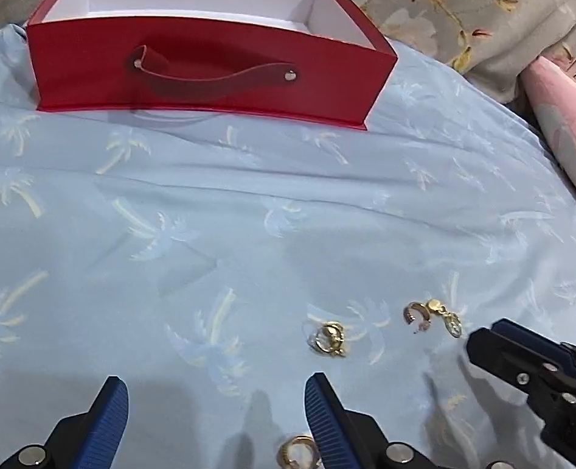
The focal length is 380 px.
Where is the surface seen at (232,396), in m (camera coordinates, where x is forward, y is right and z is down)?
(0.149, -0.023, 0.069)

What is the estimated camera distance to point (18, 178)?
192 mm

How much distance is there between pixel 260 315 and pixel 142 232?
0.080 meters

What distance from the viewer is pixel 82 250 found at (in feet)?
0.584

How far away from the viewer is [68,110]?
0.280m

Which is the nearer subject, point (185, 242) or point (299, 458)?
point (299, 458)

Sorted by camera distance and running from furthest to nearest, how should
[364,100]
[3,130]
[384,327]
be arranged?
[364,100]
[3,130]
[384,327]

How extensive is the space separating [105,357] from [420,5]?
0.683 m

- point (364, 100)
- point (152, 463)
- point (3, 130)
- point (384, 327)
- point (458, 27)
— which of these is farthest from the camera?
point (458, 27)

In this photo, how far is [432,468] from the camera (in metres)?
0.068

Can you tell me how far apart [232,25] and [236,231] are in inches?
6.74

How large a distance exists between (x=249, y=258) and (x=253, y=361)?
6.3 centimetres

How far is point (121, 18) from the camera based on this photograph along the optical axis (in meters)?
0.234

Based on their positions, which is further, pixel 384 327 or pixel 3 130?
pixel 3 130

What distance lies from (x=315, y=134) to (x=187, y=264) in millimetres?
198

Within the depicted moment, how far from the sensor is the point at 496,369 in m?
0.151

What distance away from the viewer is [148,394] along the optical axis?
0.138 meters

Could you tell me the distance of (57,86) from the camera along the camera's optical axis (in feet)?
0.869

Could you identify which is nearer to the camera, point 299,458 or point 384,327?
point 299,458

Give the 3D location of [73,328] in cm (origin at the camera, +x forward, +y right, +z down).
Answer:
(14.8, -9.7, 4.2)

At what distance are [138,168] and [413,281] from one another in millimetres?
196

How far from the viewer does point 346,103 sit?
0.354 m

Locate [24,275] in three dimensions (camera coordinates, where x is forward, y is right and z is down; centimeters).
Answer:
(15.8, -13.5, 1.8)
